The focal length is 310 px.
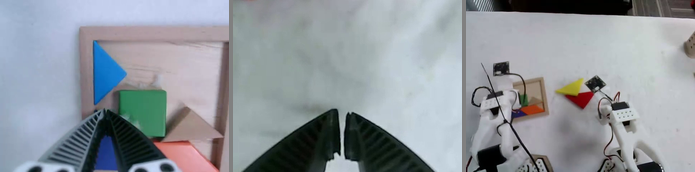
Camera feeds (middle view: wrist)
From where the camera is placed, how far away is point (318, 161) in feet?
0.342

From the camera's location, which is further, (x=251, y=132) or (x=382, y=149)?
(x=251, y=132)

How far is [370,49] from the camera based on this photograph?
120 mm

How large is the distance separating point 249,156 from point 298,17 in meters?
0.061

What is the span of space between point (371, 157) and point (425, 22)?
0.183 feet

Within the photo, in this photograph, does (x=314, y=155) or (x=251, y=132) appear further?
(x=251, y=132)

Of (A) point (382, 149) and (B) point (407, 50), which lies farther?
(B) point (407, 50)

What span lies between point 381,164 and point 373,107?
0.118 ft

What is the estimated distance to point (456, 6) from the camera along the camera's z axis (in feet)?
0.382

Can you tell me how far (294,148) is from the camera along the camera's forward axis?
0.102 metres

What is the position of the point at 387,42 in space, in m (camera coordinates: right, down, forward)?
(0.016, -0.017, 0.120)

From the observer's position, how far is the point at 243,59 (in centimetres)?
12.0

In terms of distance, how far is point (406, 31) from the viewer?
0.389 feet

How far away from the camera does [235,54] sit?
12.0 centimetres

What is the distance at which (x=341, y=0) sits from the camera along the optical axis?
0.378 ft

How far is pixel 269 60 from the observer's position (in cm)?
12.1

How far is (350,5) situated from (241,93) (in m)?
0.055

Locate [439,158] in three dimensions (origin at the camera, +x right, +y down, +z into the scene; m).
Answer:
(0.040, 0.031, 0.134)

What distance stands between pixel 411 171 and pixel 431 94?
0.044m

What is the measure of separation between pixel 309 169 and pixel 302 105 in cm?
3.6

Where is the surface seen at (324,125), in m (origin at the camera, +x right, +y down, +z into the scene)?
(-0.008, 0.014, 0.113)
